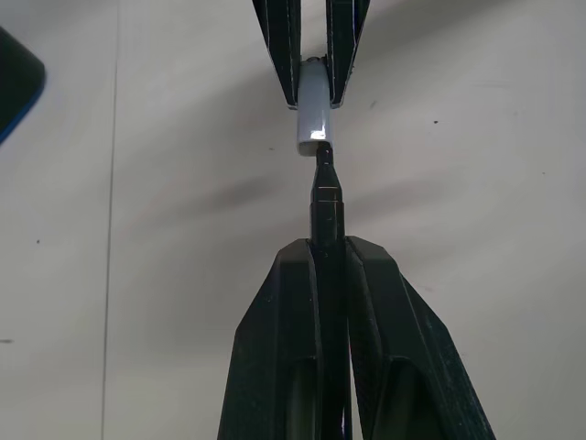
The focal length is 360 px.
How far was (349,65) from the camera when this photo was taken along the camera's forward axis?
0.11m

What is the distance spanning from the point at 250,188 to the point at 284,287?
15.4 cm

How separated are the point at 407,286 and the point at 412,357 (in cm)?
1.7

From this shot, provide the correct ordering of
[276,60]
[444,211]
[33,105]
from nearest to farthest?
[276,60], [444,211], [33,105]

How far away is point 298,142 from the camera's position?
0.342ft

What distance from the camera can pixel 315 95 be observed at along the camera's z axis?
0.352 ft

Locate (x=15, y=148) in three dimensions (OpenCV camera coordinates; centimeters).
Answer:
(-27.9, -7.3, 35.7)

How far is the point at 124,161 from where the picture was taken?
0.28 metres

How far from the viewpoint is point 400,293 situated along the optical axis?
0.07 meters

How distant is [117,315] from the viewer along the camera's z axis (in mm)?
226

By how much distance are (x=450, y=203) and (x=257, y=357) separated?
14.4cm

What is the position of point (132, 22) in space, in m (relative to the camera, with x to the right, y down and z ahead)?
(-0.162, -0.200, 0.359)

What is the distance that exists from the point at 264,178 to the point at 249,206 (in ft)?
0.06

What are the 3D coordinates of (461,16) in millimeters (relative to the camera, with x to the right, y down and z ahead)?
(100, -123, 213)

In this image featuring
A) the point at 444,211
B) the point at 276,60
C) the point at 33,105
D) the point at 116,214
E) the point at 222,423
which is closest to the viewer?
the point at 222,423

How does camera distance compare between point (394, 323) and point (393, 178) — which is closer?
point (394, 323)

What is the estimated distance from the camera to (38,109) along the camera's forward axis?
0.37m

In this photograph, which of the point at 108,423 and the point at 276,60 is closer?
the point at 276,60

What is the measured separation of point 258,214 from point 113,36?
11.50 inches

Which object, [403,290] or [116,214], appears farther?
[116,214]

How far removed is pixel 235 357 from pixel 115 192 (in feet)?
0.81

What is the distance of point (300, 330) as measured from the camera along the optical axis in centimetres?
6.3

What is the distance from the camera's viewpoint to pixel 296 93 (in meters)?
0.11
